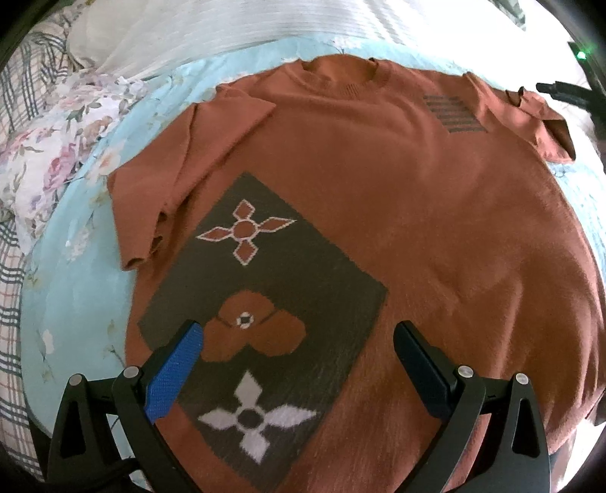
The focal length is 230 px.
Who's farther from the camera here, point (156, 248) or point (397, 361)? point (156, 248)
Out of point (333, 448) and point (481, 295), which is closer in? point (333, 448)
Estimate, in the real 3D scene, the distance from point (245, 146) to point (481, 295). 25.1cm
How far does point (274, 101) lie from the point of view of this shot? 25.9cm
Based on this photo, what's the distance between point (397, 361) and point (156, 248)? 19.9cm
